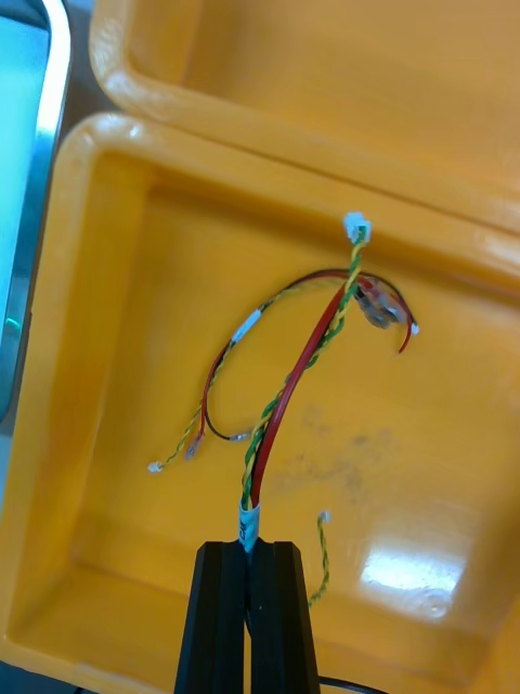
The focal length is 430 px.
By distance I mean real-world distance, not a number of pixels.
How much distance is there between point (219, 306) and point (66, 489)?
0.152 m

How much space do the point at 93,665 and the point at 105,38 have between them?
318mm

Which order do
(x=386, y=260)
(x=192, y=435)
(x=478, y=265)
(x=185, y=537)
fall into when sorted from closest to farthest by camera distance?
(x=478, y=265)
(x=386, y=260)
(x=192, y=435)
(x=185, y=537)

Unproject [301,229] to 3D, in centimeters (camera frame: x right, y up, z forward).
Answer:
(2.8, 6.5, 23.7)

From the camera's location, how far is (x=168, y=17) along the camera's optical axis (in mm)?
193

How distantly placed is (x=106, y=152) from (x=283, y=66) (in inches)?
4.32

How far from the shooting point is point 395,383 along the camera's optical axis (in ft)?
0.840

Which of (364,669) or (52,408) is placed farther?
(364,669)

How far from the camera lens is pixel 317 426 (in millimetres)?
266

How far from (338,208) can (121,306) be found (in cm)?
14.3

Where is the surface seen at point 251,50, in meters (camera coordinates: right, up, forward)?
(0.001, 0.154, 0.219)

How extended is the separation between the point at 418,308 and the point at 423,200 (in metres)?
0.087

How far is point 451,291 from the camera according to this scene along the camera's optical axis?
0.240m

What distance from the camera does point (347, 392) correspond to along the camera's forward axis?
0.260m

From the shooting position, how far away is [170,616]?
28.9cm

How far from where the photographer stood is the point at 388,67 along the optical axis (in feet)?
0.710

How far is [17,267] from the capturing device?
253mm

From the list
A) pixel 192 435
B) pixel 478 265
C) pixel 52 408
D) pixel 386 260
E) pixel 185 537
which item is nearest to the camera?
pixel 478 265

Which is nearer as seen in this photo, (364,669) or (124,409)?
(124,409)

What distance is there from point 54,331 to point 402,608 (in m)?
0.290

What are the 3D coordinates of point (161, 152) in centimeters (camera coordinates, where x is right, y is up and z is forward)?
(-3.6, 7.9, 17.3)

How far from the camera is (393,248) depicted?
20.2cm

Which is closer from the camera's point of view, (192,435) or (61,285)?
(61,285)
